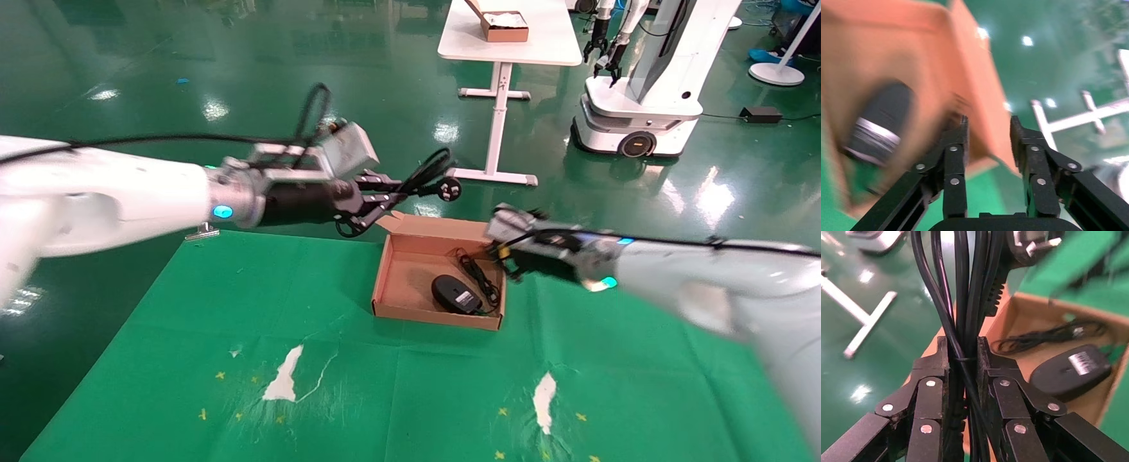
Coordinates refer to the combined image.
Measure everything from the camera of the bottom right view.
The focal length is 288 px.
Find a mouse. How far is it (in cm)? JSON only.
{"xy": [1071, 370], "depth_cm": 35.1}
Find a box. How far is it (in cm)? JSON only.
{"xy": [1119, 367], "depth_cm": 34.5}
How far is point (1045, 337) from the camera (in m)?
0.430
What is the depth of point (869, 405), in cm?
150.9
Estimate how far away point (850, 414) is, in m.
1.526
